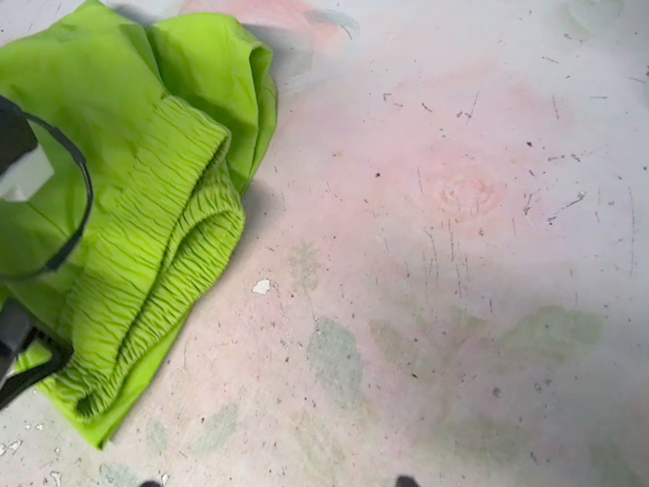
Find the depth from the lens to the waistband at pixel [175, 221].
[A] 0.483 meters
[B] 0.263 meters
B

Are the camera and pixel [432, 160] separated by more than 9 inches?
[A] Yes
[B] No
A

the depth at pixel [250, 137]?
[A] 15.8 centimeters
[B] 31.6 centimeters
B

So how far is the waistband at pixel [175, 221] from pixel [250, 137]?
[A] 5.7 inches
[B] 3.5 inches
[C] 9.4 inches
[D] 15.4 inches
B

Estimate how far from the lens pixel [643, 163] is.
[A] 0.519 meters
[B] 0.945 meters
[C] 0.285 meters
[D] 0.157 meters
C

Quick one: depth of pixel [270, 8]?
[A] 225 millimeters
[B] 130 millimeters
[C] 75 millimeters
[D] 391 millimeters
D

